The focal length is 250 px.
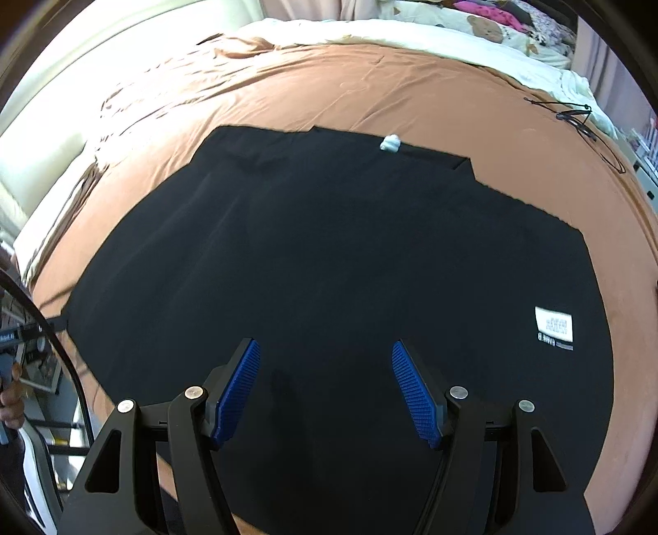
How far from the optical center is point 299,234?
0.18 metres

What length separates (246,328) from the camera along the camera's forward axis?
0.509ft

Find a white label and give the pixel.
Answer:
[554, 323]

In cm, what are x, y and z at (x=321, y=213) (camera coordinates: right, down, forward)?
(-0.4, -4.7, 18.9)

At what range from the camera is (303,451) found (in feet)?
0.39

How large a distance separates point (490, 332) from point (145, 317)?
0.25m

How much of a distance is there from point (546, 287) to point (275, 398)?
196mm

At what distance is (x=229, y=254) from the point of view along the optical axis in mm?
182

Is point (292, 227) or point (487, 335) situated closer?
point (487, 335)

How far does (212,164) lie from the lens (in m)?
0.23

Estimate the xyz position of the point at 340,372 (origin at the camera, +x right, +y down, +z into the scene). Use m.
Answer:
(0.008, 0.054, 0.137)

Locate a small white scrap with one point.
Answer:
(390, 143)

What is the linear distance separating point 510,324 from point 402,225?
0.10 m

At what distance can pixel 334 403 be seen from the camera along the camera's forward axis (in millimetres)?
129

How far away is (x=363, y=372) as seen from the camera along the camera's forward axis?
135 millimetres

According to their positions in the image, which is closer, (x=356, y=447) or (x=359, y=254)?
(x=356, y=447)

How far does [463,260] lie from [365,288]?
7.3 cm

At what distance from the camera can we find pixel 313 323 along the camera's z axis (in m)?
0.15
